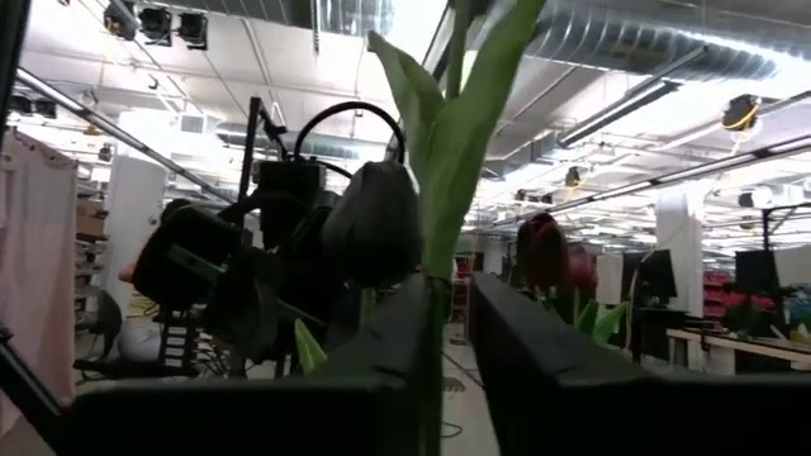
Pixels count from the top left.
the dark tulip at (370, 221) L/R: Left.
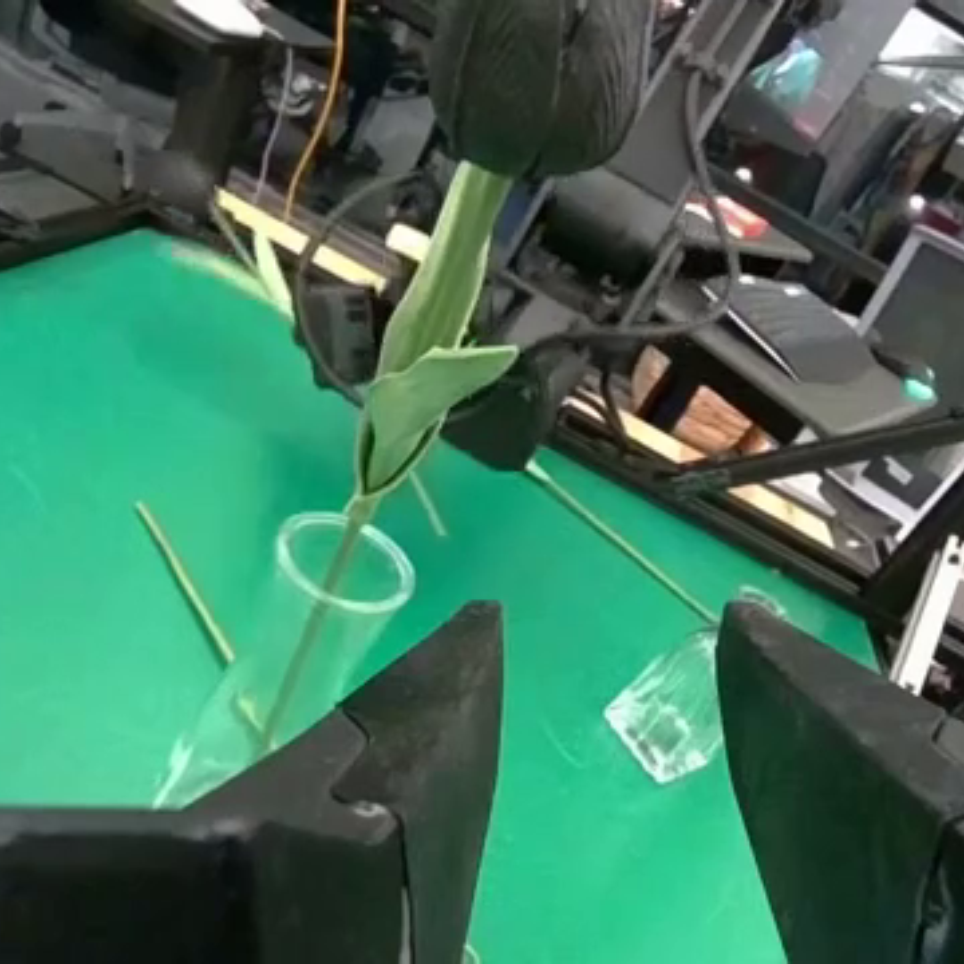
the near-black tulip at (520, 78) L/R: Left.
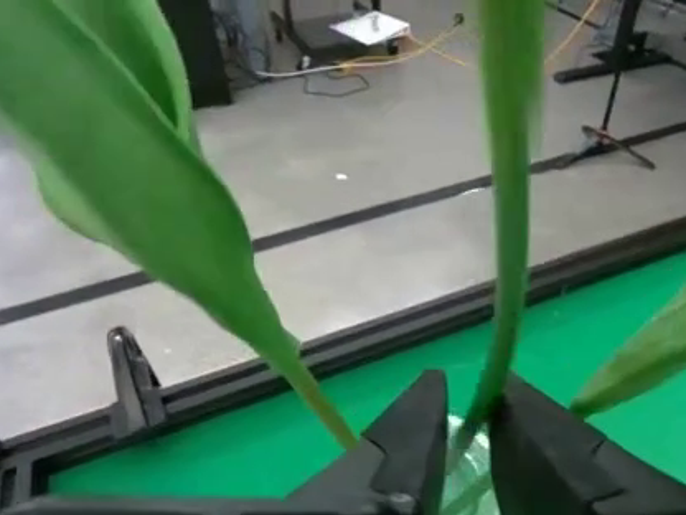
the leaves at (150, 151) L/R: Left.
